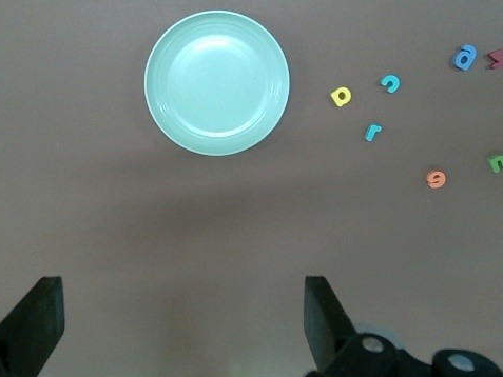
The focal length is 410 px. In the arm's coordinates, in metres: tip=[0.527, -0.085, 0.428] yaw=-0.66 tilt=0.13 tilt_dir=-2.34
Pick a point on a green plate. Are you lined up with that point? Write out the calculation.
Green plate: at (215, 74)
Where the gripper would land: (207, 110)
Error right in the picture ≈ 0.011 m
Error up in the picture ≈ 0.051 m
Picture right, in the arm's axes = (cos(yaw), sin(yaw)) = (cos(-0.66), sin(-0.66)) = (0.790, -0.613)
Picture up, in the arm's axes = (-sin(yaw), cos(yaw)) = (0.613, 0.790)
Move = error right × picture right + error up × picture up = 0.011 × (0.790, -0.613) + 0.051 × (0.613, 0.790) = (0.040, 0.034) m
Target = tip + move = (0.527, -0.085) + (0.040, 0.034) = (0.567, -0.051) m
Distance to move = √(0.040² + 0.034²) = 0.052 m
Lined up (within 0.02 m)? 0.052 ≥ 0.02, so no
